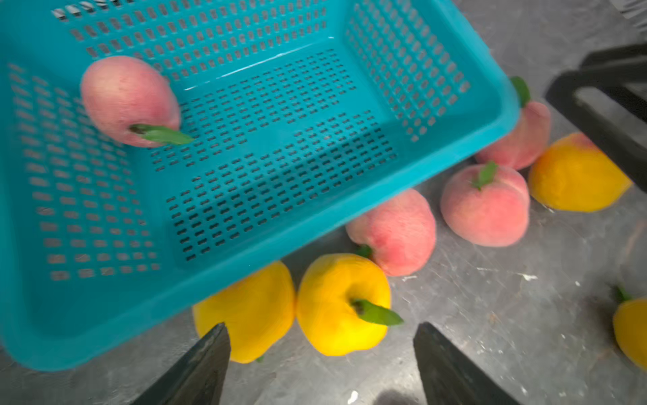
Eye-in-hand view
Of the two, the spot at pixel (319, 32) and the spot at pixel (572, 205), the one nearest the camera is the spot at pixel (572, 205).
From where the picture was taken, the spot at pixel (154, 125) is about 0.213 metres away.
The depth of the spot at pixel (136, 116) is 0.199 metres.
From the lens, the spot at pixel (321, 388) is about 0.207 metres away.
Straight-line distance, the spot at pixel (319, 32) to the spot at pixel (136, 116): 0.232 metres.
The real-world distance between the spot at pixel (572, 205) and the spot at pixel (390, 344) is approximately 0.230 metres.
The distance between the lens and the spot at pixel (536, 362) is 0.226 metres.
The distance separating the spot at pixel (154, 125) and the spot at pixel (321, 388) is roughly 0.277 metres.
